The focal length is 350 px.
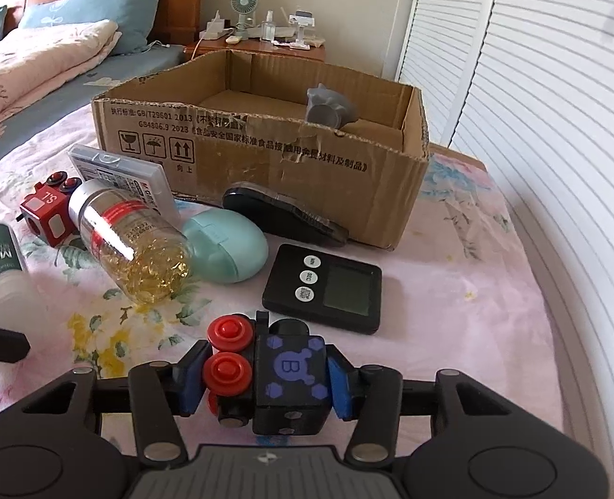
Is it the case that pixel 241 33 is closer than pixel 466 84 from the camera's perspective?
No

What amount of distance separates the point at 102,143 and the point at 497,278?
1.089 feet

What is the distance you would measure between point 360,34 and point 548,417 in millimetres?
1516

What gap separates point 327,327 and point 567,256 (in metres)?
0.360

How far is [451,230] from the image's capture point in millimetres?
286

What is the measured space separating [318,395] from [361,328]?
86mm

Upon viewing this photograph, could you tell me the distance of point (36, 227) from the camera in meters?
0.194

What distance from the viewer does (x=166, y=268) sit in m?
0.178

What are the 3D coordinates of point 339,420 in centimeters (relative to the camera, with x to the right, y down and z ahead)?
(1.7, 7.8, 14.9)

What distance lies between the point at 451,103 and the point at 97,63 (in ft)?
3.346

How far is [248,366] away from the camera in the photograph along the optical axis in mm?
115

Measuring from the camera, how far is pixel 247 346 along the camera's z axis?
0.124m

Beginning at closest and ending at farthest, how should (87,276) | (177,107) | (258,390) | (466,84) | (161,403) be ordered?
(161,403), (258,390), (87,276), (177,107), (466,84)

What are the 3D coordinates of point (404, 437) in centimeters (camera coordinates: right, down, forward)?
(4.9, 8.8, 14.7)

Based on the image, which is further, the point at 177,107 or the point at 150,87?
the point at 150,87

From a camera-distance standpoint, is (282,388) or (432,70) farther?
(432,70)

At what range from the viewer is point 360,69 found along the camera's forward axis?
139.2 centimetres

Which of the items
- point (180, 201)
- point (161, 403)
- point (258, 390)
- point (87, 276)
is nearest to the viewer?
point (161, 403)

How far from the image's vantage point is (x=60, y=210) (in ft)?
0.653

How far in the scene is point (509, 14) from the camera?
467mm

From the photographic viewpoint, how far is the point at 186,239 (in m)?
0.185

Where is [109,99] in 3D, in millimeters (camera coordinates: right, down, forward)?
(-144, -116, 216)

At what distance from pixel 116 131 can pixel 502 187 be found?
0.562 metres
